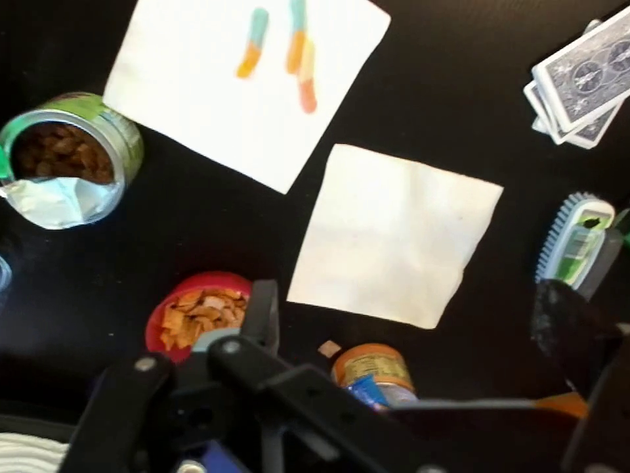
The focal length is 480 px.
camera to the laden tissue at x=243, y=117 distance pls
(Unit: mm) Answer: Approx. 397 millimetres
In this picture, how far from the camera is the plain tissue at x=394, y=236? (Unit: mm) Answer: Approx. 463 millimetres
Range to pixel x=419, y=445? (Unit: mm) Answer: Approx. 74 millimetres
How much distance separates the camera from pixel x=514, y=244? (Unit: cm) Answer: Approx. 47.8 centimetres
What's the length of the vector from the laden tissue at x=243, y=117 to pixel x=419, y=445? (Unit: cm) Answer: Approx. 35.6 centimetres
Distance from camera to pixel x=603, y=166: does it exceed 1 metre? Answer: No
